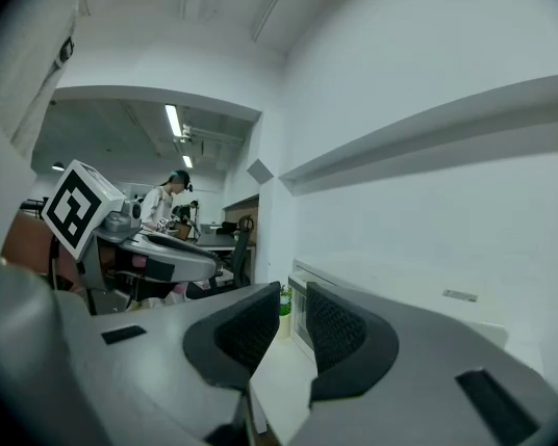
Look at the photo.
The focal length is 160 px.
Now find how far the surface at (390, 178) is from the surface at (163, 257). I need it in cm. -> roughly 77.3 cm
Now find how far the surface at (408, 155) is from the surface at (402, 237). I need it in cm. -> roughly 34.7 cm
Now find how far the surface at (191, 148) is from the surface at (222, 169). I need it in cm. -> roughly 118.7 cm
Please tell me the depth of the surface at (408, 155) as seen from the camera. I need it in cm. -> roughly 48.6 cm
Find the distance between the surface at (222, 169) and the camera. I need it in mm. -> roughly 4790 mm
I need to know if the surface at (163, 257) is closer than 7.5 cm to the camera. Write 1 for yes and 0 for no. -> 0
